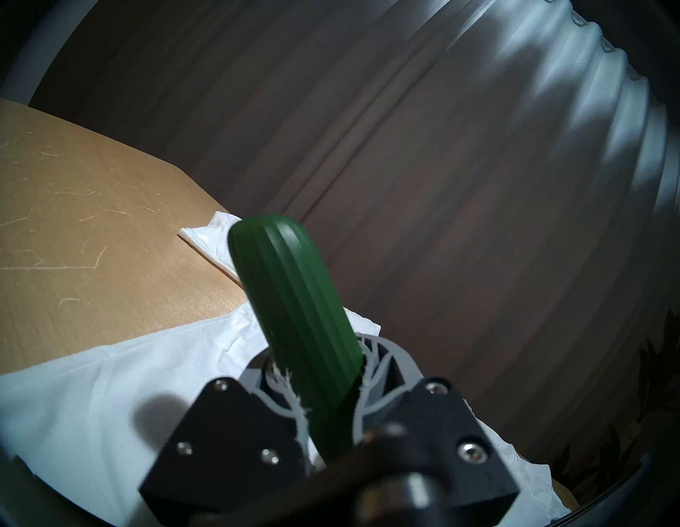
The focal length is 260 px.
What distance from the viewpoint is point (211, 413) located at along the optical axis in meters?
0.07

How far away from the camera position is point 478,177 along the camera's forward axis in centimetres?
98.9

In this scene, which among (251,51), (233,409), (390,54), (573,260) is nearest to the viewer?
(233,409)

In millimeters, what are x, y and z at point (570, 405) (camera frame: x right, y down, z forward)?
(1060, 649, 925)

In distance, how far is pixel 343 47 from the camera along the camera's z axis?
1017 millimetres

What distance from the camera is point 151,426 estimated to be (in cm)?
9.4

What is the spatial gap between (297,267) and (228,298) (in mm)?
169

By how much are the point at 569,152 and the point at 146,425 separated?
1493mm

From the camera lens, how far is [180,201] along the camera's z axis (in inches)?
14.08

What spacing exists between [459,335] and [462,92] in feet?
3.35

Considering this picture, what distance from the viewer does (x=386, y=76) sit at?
1.00 meters

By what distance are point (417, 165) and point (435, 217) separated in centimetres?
22.0

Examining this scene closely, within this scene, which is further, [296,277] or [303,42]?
[303,42]

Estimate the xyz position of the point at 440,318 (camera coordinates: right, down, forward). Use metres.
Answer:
(0.427, 0.232, 1.031)

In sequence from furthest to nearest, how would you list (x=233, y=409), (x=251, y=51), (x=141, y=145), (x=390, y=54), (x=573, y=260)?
(x=141, y=145) > (x=251, y=51) > (x=390, y=54) > (x=573, y=260) > (x=233, y=409)

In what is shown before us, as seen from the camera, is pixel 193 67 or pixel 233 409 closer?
pixel 233 409

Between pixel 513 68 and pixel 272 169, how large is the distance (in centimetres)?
118.8

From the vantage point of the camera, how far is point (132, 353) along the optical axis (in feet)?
0.37

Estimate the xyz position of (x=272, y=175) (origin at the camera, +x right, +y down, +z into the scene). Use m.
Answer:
(-0.269, -0.367, 1.077)

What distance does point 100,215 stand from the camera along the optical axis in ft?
0.61

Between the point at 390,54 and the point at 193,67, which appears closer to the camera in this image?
the point at 390,54

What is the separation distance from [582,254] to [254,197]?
1406 millimetres

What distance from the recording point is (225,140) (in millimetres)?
1094
